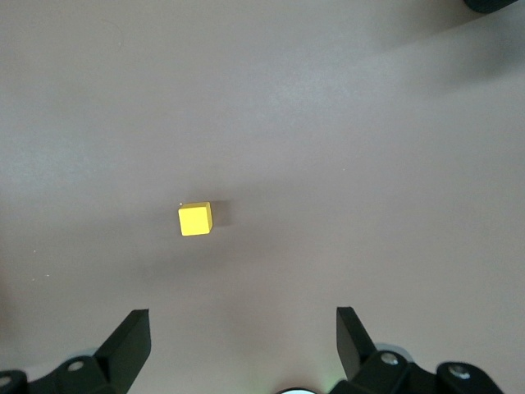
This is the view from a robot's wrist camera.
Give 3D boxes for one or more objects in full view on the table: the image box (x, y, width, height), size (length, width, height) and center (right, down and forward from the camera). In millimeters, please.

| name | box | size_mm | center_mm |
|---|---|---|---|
| yellow cube | [179, 202, 33, 34] | [53, 51, 50] | [-117, 36, 578] |

